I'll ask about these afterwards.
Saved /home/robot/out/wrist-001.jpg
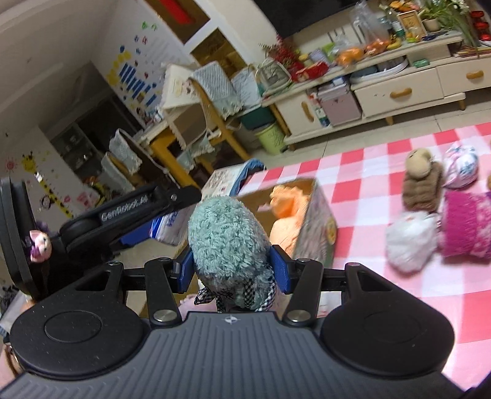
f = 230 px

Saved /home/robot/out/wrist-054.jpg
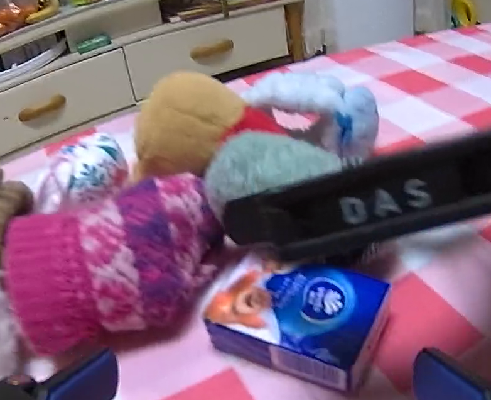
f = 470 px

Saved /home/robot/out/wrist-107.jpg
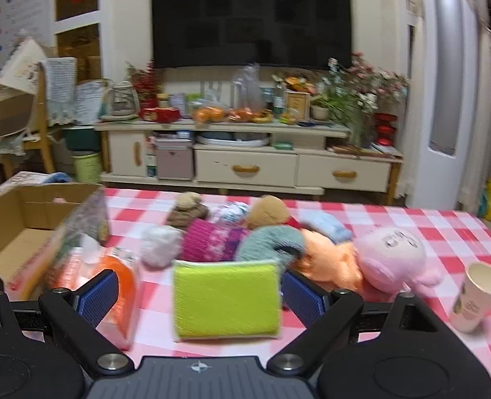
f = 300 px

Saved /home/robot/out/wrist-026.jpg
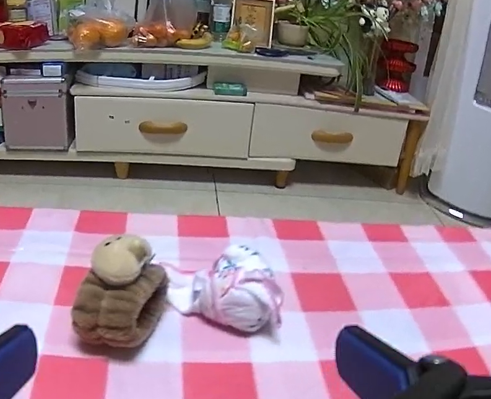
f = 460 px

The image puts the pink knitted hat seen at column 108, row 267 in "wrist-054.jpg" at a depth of 0.6 ft.
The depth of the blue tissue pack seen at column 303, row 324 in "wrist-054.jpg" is 0.6 ft.
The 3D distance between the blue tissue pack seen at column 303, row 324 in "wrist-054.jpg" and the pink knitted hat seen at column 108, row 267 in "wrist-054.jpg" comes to 0.3 ft.
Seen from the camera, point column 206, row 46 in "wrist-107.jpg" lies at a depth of 5.0 ft.
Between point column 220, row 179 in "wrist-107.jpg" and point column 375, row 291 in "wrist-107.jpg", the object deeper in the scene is point column 220, row 179 in "wrist-107.jpg".
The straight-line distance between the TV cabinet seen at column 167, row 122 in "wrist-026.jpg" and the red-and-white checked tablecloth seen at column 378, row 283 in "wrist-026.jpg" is 3.2 ft.
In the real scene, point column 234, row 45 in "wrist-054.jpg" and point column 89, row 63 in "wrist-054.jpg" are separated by 1.4 ft, point to point.
